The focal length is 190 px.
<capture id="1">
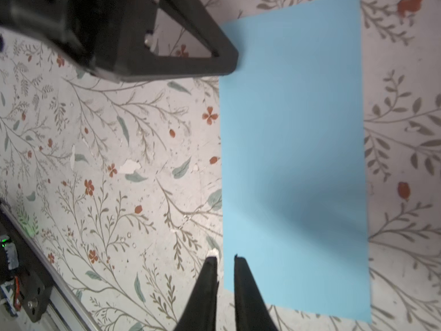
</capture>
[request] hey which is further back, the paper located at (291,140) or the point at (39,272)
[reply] the point at (39,272)
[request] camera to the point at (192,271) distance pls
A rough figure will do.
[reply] 7 inches
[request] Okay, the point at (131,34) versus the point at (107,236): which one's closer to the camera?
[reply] the point at (131,34)
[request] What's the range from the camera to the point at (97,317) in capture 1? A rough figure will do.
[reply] 9 inches
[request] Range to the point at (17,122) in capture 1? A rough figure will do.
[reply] 12 inches
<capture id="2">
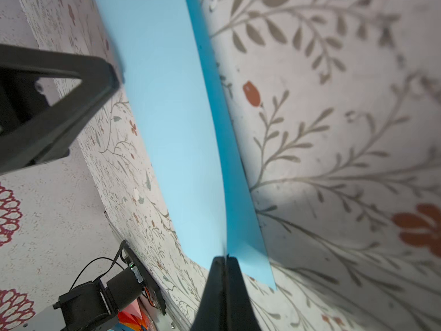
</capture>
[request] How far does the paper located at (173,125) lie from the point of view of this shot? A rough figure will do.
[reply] 5 inches
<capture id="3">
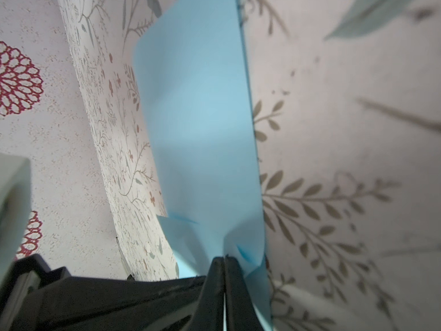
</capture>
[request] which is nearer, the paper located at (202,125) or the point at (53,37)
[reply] the paper located at (202,125)
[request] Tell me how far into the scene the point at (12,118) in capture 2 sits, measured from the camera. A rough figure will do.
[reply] 4 inches
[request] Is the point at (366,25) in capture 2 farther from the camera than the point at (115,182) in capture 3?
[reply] no
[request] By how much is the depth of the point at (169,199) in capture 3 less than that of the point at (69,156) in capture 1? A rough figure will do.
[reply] 4 inches
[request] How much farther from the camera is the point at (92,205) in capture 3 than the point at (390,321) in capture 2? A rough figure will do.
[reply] 22 inches
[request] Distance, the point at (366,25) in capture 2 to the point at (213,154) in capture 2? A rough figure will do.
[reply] 3 inches
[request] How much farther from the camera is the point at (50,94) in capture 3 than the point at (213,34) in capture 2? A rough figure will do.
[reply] 19 inches
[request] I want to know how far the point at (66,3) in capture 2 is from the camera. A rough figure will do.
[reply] 8 inches
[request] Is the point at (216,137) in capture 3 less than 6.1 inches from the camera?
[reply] yes
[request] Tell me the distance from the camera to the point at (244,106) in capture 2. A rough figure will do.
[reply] 3 inches
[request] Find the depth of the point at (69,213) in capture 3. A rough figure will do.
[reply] 24 inches
